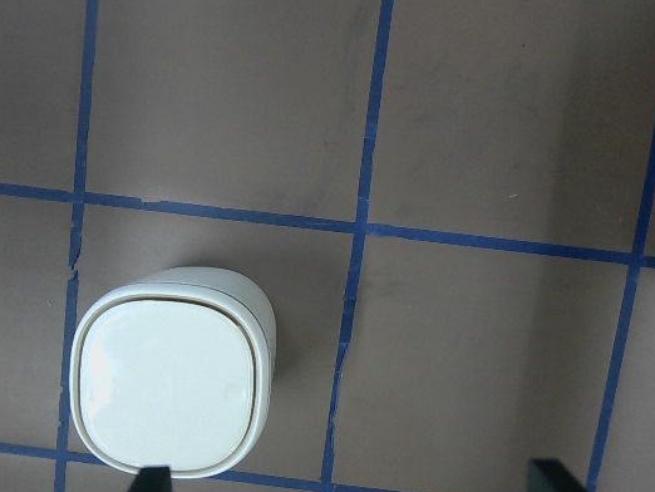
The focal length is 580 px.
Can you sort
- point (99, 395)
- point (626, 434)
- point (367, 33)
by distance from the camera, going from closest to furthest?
1. point (99, 395)
2. point (367, 33)
3. point (626, 434)

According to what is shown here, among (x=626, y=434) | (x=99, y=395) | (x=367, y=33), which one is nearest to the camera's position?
(x=99, y=395)

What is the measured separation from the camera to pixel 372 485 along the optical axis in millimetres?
525

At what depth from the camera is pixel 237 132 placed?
1.606 ft

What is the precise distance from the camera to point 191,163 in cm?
49.2

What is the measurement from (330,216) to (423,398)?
0.597ft

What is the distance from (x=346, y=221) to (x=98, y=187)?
0.216 meters

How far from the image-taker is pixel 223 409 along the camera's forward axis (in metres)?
0.373

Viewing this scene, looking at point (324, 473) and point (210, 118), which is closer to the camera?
point (210, 118)

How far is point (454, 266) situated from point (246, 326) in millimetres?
212

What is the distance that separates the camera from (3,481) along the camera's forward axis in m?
0.524

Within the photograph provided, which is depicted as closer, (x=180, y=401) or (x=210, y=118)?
(x=180, y=401)

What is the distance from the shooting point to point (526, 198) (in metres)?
0.497

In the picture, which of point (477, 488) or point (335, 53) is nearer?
point (335, 53)

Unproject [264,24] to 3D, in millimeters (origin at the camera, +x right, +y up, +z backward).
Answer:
(-52, 182, -479)

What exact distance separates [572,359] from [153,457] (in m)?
0.359

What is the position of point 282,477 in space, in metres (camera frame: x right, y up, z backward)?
(-0.041, -0.212, -0.523)

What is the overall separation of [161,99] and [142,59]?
36mm

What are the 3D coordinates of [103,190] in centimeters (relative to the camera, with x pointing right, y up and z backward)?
(-19.3, 4.8, -49.4)

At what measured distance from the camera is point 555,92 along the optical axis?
48.7 cm

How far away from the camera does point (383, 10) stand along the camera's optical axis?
0.479 metres

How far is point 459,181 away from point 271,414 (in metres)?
0.263

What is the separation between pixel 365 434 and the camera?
1.705ft
